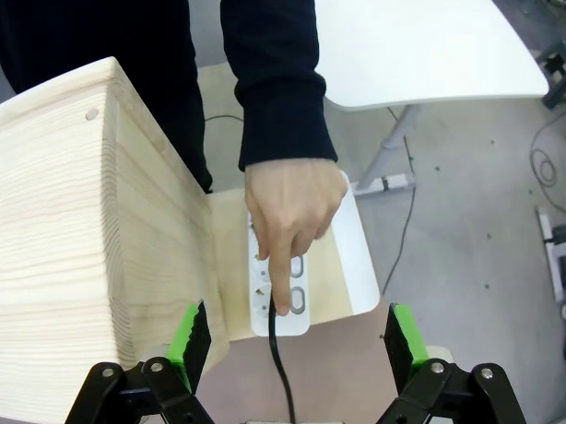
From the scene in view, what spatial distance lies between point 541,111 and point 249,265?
7.368 feet

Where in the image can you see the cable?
(277, 364)

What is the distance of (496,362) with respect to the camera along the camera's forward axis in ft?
4.048

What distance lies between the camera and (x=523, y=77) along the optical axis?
1.983ft

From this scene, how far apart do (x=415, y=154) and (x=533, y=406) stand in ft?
4.914

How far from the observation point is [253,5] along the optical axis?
0.265 meters

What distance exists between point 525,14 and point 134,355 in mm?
3248

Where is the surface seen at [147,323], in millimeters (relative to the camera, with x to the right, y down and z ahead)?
(-74, 60, 165)

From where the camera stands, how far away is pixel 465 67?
0.601 metres

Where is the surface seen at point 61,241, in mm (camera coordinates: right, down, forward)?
(-107, 14, 136)

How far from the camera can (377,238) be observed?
1414 mm

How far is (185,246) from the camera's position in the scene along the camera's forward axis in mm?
286

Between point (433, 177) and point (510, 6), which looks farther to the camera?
point (510, 6)

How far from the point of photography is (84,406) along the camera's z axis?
0.069 m

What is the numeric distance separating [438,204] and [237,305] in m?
1.308

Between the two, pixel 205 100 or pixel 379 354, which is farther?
pixel 205 100

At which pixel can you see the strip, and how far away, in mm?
(301, 315), 368 mm

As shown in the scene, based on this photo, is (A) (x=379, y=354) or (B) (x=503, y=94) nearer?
(A) (x=379, y=354)

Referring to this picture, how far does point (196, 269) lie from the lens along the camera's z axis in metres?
0.317
